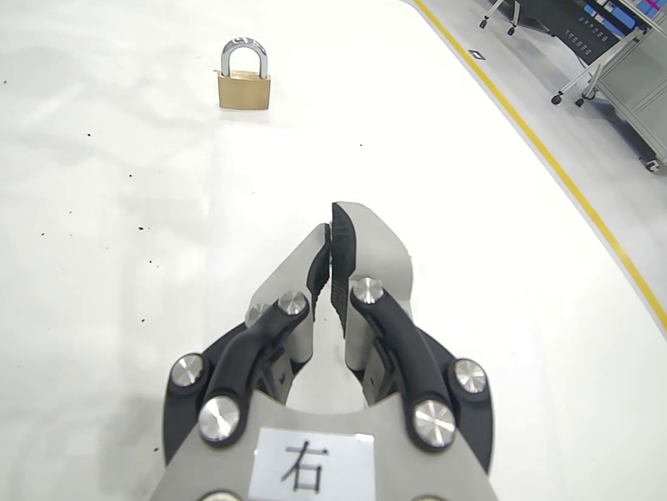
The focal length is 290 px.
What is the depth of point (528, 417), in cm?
18.4
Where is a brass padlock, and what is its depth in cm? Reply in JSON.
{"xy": [242, 89], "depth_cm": 25.4}
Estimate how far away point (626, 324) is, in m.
0.247
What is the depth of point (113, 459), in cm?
13.1
